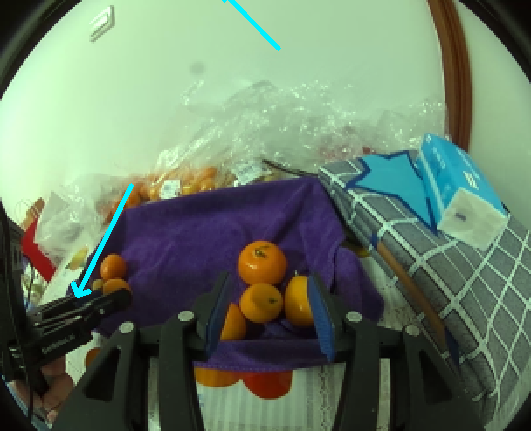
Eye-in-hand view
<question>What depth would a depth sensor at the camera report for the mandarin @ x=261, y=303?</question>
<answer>13.5 centimeters.</answer>
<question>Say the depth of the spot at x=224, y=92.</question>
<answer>33.1 centimeters.</answer>
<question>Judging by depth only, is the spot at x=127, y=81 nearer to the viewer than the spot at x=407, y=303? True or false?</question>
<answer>False.</answer>
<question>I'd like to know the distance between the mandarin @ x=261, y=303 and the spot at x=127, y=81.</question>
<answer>52.0 centimeters.</answer>
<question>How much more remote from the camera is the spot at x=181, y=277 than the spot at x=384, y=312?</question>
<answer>6.3 centimeters.</answer>
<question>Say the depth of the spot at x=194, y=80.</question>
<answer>31.3 centimeters.</answer>
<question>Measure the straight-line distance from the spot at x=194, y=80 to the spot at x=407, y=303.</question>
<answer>48.0 centimeters.</answer>
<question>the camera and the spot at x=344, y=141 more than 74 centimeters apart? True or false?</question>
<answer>False.</answer>
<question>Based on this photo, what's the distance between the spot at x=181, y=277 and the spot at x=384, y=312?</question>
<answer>20.4 centimeters.</answer>
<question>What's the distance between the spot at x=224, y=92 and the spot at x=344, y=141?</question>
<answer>24.6 centimeters.</answer>
